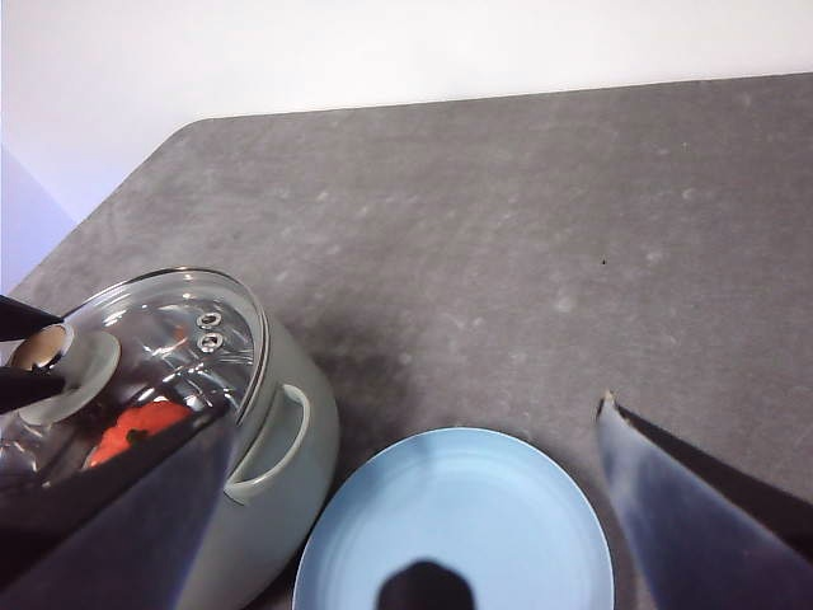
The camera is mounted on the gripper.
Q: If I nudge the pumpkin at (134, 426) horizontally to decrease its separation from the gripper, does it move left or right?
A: right
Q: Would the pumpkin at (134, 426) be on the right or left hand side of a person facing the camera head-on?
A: right
